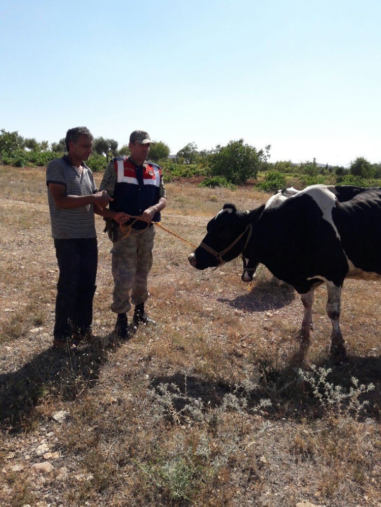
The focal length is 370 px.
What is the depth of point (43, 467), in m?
2.498
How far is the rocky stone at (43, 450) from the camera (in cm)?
266.2
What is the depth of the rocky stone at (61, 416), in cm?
300.0
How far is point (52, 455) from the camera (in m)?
2.611
